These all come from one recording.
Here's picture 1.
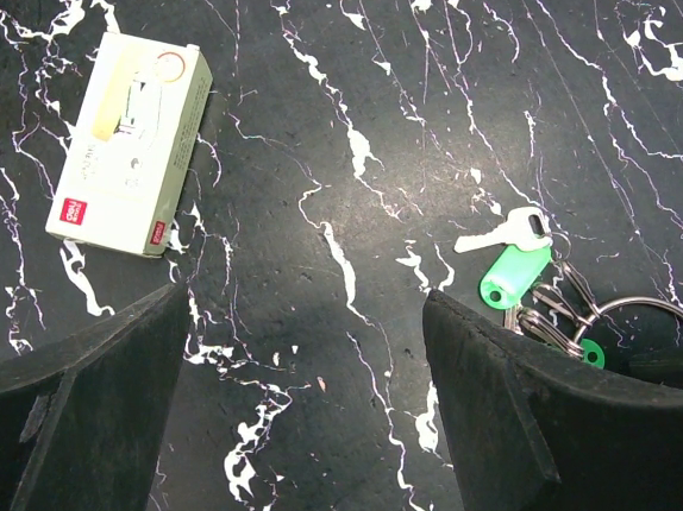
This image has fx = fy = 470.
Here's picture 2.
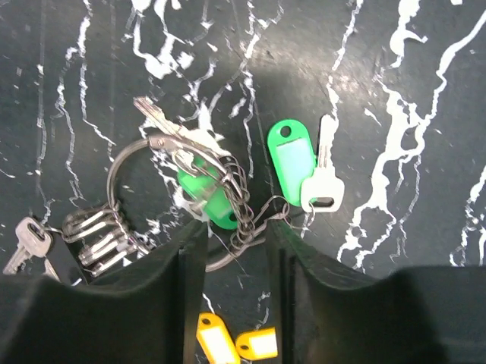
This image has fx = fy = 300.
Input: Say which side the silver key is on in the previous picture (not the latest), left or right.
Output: right
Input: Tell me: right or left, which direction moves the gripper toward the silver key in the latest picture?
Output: left
